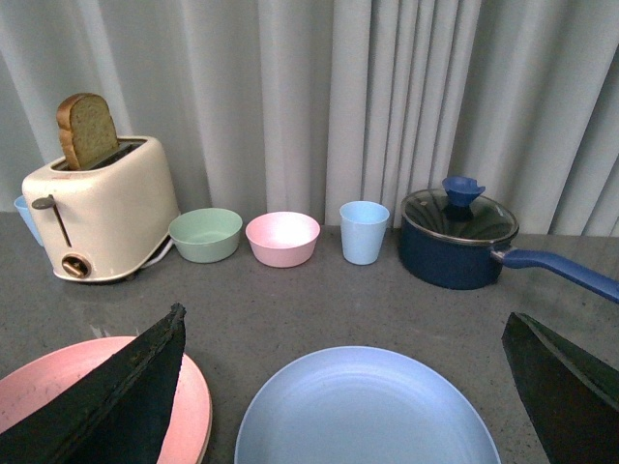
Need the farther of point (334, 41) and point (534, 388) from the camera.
point (334, 41)
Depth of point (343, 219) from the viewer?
58.8 cm
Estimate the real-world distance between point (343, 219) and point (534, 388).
50.3 cm
